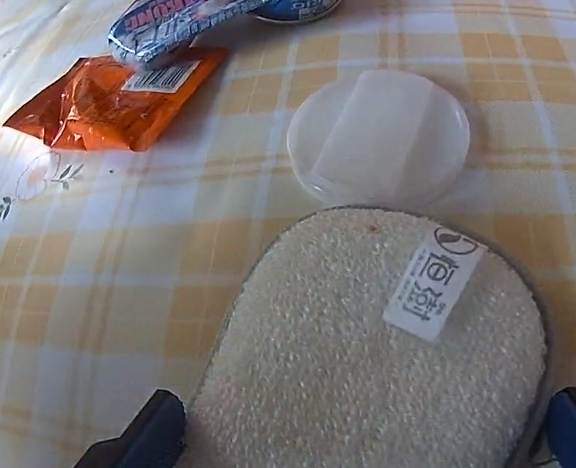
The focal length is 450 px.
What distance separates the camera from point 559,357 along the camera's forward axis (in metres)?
0.106

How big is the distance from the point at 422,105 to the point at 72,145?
0.529ft

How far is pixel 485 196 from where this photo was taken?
139 mm

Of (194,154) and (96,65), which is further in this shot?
(96,65)

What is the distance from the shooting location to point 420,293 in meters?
0.108

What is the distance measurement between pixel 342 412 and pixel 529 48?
175 mm

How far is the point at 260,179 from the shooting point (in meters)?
0.164

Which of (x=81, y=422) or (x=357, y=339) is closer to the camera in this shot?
(x=357, y=339)

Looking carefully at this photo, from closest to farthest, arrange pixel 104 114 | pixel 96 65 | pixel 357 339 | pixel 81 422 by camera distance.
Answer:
pixel 357 339, pixel 81 422, pixel 104 114, pixel 96 65

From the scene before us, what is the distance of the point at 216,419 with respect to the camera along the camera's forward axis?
0.108 metres

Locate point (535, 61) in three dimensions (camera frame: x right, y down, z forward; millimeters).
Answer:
(104, -79, 168)

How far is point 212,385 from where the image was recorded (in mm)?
114

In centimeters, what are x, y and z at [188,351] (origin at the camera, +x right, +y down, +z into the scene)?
(-3.2, 3.6, 13.7)

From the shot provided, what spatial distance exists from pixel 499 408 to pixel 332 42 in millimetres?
173

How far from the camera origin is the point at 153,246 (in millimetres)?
161

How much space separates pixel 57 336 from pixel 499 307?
0.151 m

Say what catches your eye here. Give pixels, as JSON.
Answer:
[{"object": "round clear lid", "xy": [380, 145]}]

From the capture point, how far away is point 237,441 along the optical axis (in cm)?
10.3
